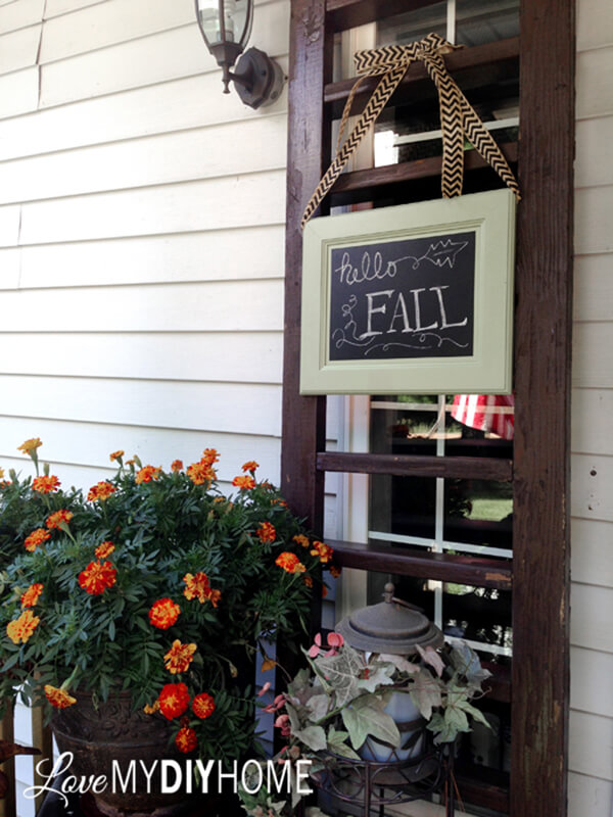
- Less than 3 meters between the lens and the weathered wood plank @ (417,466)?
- Yes
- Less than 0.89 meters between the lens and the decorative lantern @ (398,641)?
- No
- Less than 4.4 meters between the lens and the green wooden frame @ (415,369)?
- Yes
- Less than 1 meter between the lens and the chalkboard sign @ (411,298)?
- No
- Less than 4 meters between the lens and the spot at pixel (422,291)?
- Yes
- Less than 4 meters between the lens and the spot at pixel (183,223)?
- Yes
